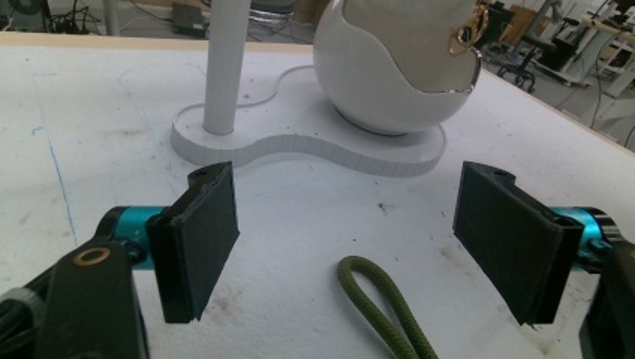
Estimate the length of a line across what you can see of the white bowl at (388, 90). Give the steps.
True size ≈ 13.7 cm
Opposite edges: (315, 67), (479, 67)
Size in the image = 479 − 315 = 164 px
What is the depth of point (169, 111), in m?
0.244
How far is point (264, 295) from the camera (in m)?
0.156
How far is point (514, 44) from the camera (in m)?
3.755
